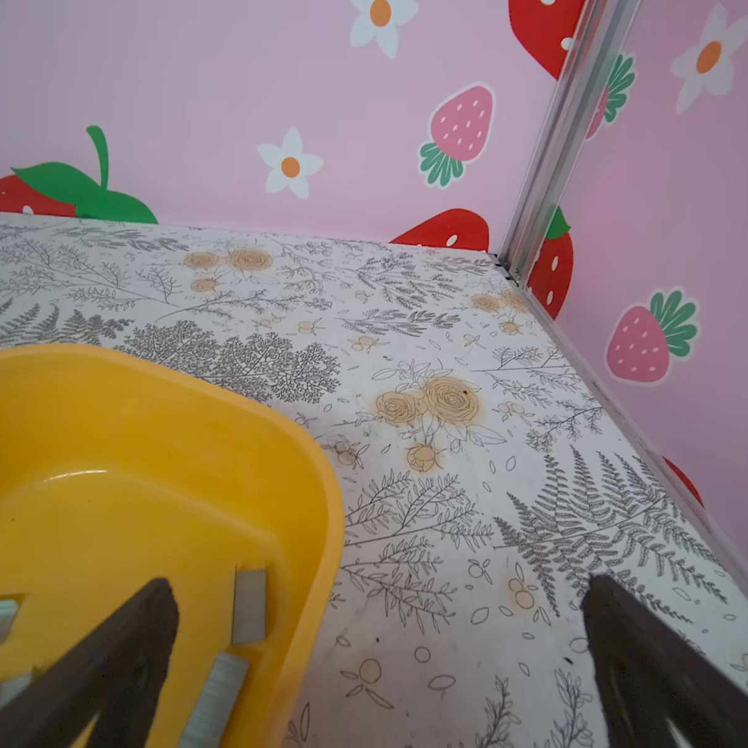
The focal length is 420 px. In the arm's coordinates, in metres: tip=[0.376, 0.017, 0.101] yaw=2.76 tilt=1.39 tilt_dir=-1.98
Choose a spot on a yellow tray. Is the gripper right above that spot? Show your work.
Yellow tray: pixel (52, 474)
Spot straight below the gripper: (336, 729)
Gap right in the picture ≈ -0.135 m
Gap up in the picture ≈ 0.078 m
Picture right, in the arm's axes = (cos(yaw), sin(yaw)) = (cos(2.76), sin(2.76)) = (-0.928, 0.372)
Picture up, in the arm's axes = (-sin(yaw), cos(yaw)) = (-0.372, -0.928)
Move = gap right × picture right + gap up × picture up = -0.135 × (-0.928, 0.372) + 0.078 × (-0.372, -0.928) = (0.096, -0.123) m
New position = tip + move = (0.376, 0.017) + (0.096, -0.123) = (0.472, -0.106) m
Length of the move = √(0.096² + (-0.123)²) = 0.156 m
Lined up (within 0.02 m)? 0.156 ≥ 0.02, so no
